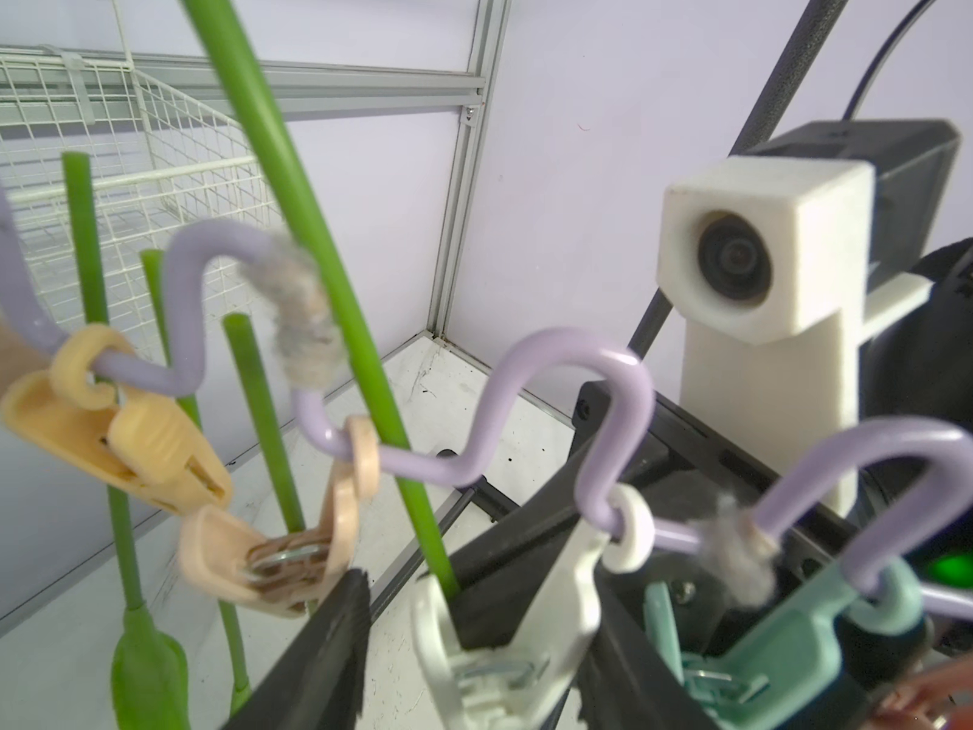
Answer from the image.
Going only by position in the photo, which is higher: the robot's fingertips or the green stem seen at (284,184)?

the green stem seen at (284,184)

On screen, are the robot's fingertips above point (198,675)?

yes

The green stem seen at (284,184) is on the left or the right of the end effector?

left

